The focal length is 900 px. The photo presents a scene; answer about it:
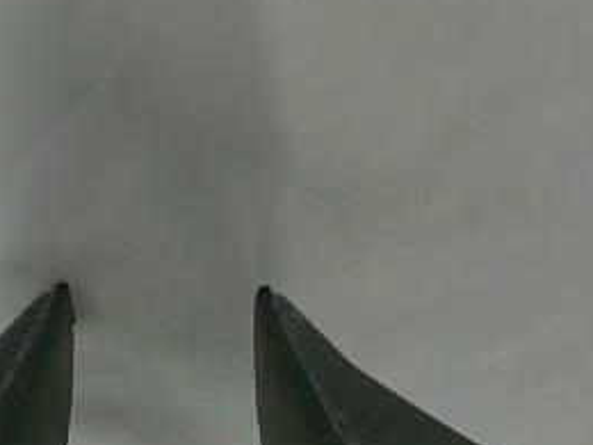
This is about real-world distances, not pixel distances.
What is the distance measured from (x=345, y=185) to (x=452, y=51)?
0.03 metres

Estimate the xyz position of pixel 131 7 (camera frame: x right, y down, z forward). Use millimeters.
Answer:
(-27, -35, 143)

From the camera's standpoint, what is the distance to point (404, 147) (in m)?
0.16

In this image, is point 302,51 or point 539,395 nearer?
point 302,51

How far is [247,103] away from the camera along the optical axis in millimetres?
151

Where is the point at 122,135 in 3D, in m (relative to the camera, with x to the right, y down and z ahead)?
(-0.030, -0.015, 0.148)

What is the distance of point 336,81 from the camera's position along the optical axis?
0.504 feet

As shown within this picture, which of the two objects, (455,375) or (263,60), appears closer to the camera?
(263,60)

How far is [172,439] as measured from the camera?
0.17 metres

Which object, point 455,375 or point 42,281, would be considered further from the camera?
point 455,375

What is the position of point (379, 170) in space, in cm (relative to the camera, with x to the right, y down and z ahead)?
(1.4, -0.9, 15.9)

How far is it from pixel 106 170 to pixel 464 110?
0.06 m

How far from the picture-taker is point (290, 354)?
0.376 ft

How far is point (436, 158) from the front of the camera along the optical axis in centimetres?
16.1

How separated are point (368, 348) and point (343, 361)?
0.180 ft

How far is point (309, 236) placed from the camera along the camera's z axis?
0.524 ft

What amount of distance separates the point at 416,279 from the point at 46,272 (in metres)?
0.07

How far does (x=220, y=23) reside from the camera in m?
0.15

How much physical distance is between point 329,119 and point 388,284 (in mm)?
32

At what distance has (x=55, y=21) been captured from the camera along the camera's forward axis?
0.464 feet

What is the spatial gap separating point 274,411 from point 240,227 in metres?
0.04
